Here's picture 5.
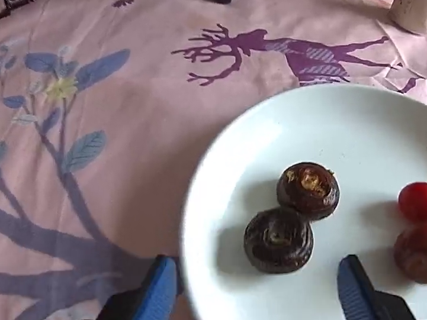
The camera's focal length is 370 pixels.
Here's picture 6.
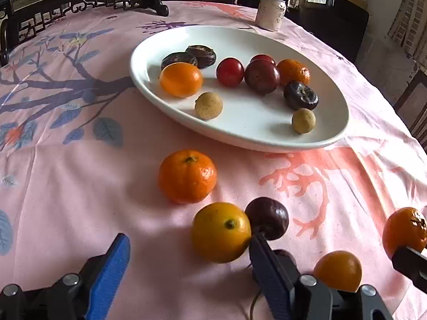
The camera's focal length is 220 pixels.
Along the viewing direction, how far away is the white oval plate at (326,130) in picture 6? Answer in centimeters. roughly 19.0 cm
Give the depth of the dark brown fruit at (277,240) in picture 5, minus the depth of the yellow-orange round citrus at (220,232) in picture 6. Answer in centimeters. 8.8 cm
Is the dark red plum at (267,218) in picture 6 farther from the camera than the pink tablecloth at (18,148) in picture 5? no
